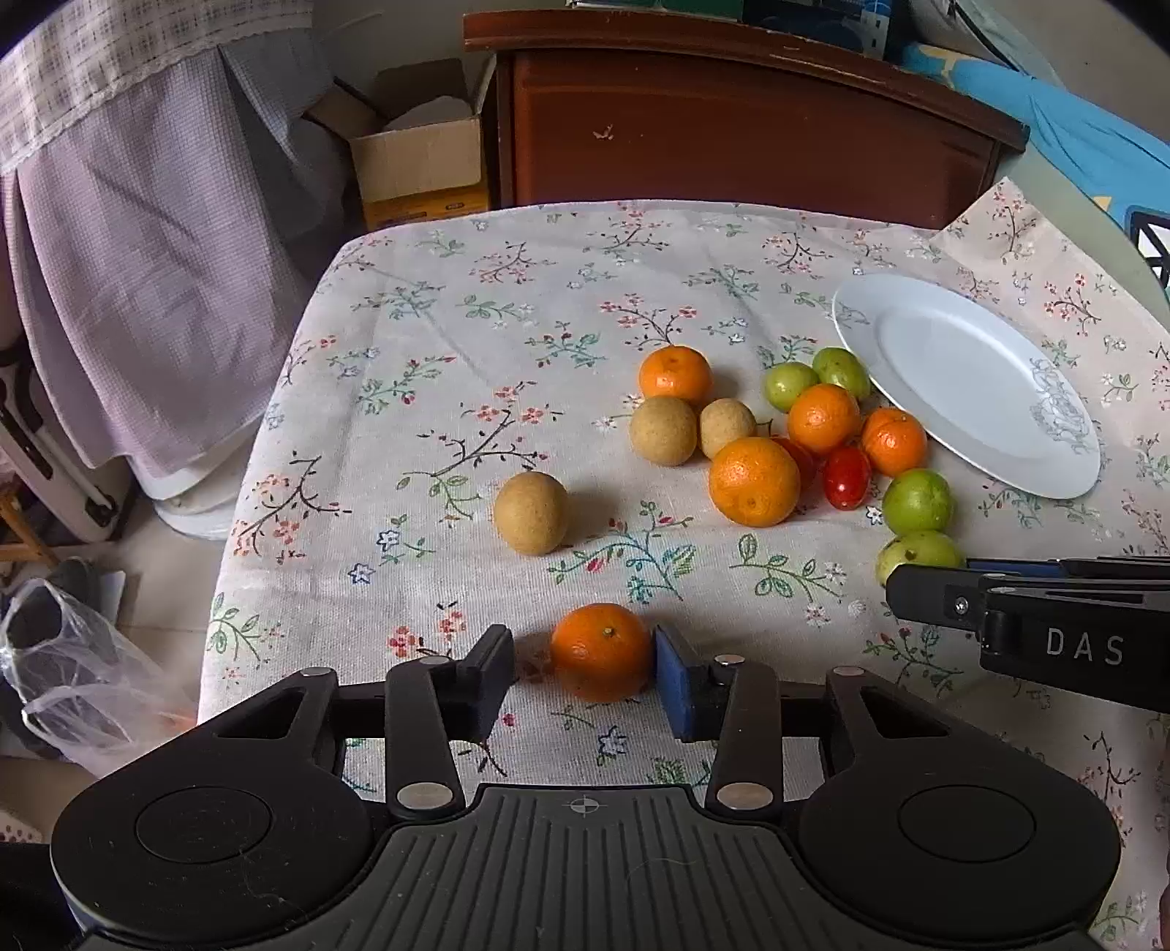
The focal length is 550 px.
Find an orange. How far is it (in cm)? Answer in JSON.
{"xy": [753, 480], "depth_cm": 18.7}
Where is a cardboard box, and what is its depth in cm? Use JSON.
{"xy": [424, 173], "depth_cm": 42.9}
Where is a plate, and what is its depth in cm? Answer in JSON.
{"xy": [952, 364], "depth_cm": 28.0}
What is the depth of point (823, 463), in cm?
21.8
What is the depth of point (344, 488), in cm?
20.8
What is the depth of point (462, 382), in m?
0.252
